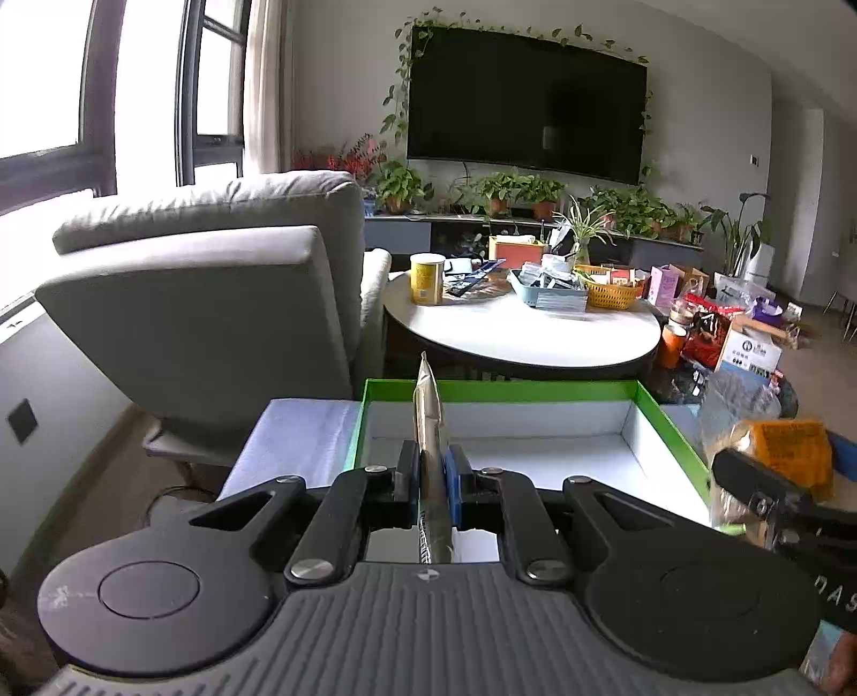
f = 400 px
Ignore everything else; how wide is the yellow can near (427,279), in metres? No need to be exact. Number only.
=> 0.08
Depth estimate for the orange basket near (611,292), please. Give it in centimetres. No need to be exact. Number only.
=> 100
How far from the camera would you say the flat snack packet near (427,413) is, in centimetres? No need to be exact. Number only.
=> 16
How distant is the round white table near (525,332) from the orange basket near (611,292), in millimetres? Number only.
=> 337
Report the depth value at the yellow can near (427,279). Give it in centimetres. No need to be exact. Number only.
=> 98
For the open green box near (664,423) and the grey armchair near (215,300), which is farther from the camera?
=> grey armchair
